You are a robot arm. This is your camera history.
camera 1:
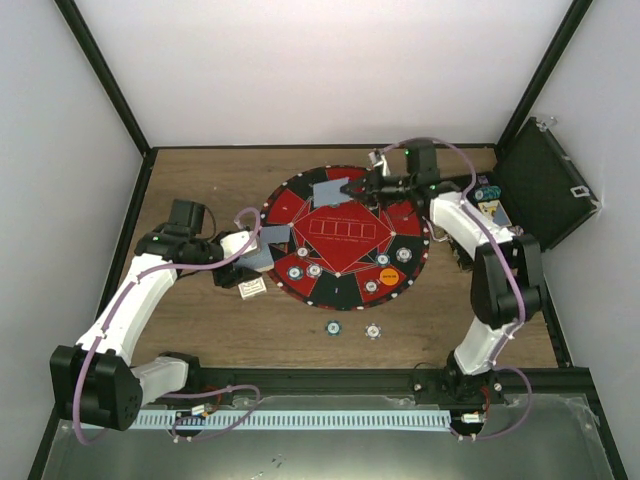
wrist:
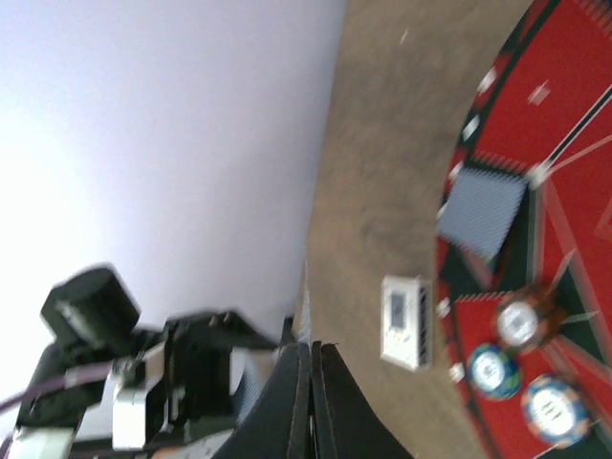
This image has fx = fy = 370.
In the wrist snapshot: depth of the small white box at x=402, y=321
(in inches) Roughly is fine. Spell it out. Sixteen inches.
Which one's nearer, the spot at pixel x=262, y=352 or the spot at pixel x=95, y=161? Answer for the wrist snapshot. The spot at pixel x=262, y=352.
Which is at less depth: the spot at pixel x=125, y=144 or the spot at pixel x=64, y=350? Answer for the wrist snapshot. The spot at pixel x=64, y=350.
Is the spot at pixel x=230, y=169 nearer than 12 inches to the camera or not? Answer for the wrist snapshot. No.
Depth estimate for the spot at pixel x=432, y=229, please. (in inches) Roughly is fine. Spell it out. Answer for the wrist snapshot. Fifteen inches.
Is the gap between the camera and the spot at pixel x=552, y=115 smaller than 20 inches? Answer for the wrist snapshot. Yes.
